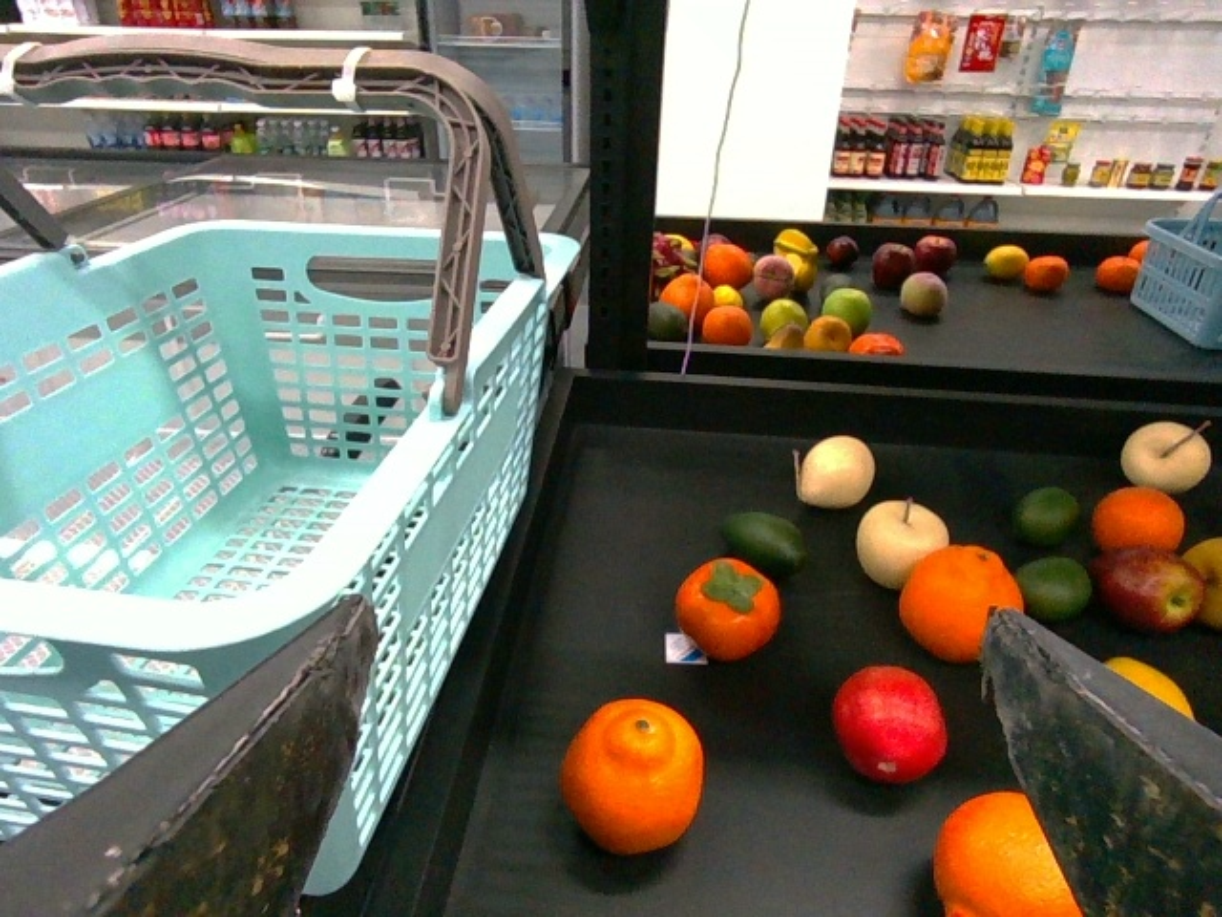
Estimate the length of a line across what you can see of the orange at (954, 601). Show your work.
Actual size ≈ 9.4 cm
Endpoints: (919, 641), (997, 556)
Size in pixels = √((997 - 919)² + (641 - 556)²) = 115 px
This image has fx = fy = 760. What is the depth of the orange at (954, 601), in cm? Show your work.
Distance = focal length · actual size / size in pixels = 760 · 9.4 / 115 = 62.1 cm
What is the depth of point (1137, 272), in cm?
146.0
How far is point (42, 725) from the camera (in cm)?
24.7
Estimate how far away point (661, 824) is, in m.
0.456
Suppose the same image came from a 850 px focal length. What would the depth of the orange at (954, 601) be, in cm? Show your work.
Distance = focal length · actual size / size in pixels = 850 · 9.4 / 115 = 69.5 cm
